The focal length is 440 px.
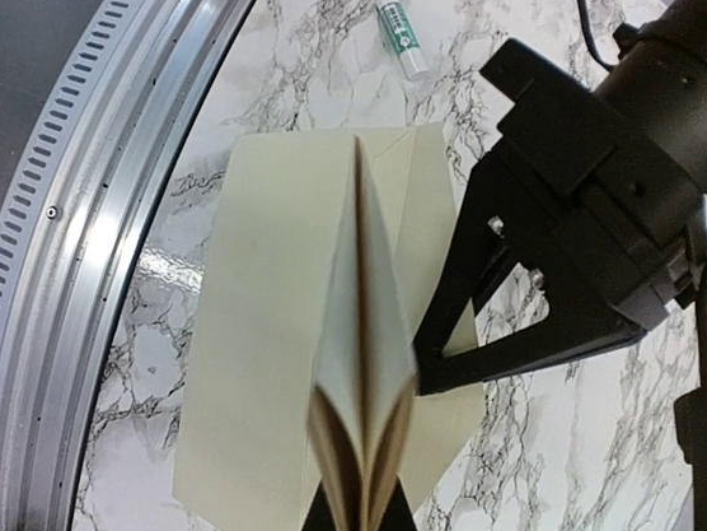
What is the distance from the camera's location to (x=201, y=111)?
1.005 feet

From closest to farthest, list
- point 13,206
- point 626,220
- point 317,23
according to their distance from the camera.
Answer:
point 626,220
point 13,206
point 317,23

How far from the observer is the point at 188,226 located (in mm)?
302

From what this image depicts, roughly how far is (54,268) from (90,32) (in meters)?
0.20

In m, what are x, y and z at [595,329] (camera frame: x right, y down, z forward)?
(0.059, 0.016, 0.096)

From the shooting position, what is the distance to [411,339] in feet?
0.52

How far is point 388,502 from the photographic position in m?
0.07

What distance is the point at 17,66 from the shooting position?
0.887 feet

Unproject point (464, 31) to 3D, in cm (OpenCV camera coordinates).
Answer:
(10.6, -21.7, 36.2)

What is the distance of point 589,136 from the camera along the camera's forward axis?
0.257 ft

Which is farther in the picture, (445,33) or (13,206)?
(445,33)

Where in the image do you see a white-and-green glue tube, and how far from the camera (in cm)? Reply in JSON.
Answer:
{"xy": [399, 24], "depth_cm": 32.7}

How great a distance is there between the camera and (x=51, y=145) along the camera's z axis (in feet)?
0.92

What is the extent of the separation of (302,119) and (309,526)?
11.92 inches

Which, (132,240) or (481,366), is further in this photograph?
(132,240)

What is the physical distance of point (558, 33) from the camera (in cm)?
39.0

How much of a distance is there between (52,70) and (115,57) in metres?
0.06

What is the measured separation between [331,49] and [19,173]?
0.903 ft

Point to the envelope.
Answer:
(275, 294)
